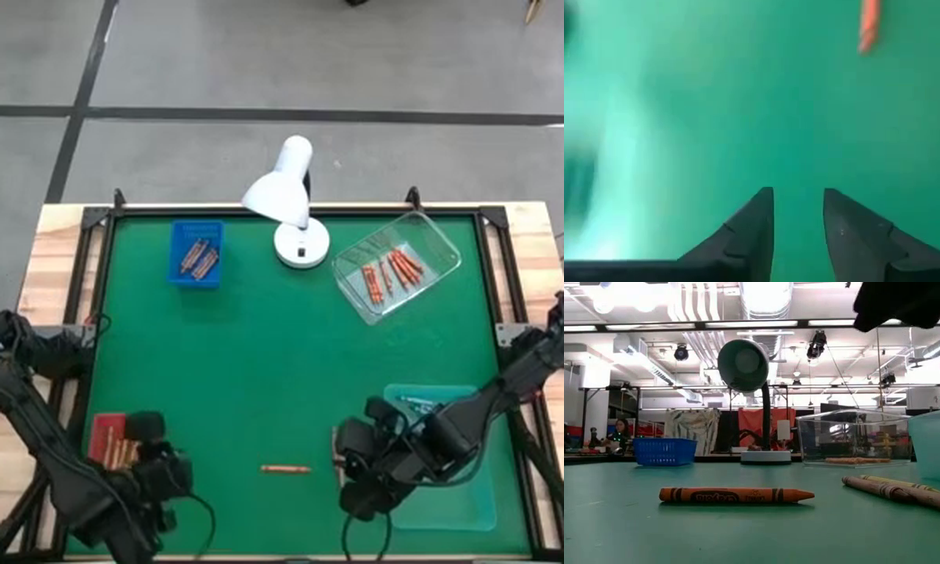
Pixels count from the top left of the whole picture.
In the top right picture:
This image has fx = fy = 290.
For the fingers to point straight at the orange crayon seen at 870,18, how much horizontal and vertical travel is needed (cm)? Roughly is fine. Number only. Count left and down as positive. -7, -7
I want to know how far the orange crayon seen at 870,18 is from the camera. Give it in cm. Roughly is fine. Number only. 22
